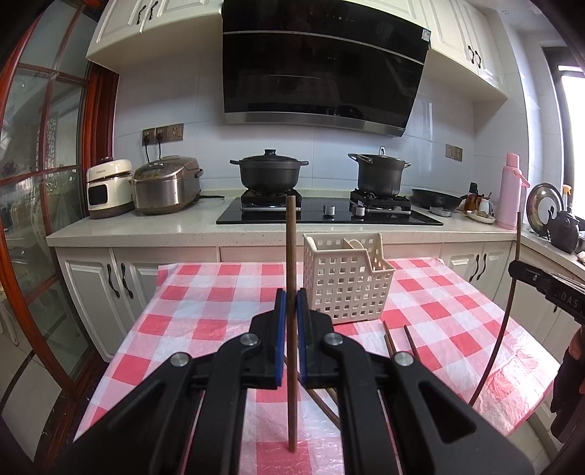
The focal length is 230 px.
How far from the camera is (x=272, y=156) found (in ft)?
2.554

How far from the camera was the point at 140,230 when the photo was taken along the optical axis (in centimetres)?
57.4

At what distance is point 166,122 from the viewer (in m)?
0.937

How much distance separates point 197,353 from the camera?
0.967 ft

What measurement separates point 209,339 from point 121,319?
0.629m

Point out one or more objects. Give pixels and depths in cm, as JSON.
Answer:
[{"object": "basket", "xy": [347, 281], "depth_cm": 34.2}]

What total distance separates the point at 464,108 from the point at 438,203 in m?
0.871

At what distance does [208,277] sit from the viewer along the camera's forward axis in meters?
0.529

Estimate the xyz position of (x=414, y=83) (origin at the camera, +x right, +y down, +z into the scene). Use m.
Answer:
(0.586, -0.749, 0.759)

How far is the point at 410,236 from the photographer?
623mm

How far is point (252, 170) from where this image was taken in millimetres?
751

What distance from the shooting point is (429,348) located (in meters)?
0.298

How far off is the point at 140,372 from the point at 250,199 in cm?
63.5

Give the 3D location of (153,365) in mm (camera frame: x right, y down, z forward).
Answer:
(-209, 188, 255)

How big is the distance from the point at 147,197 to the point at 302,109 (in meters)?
0.751

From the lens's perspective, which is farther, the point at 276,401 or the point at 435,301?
the point at 435,301

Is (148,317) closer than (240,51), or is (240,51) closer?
(148,317)

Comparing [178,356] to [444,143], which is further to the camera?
[444,143]
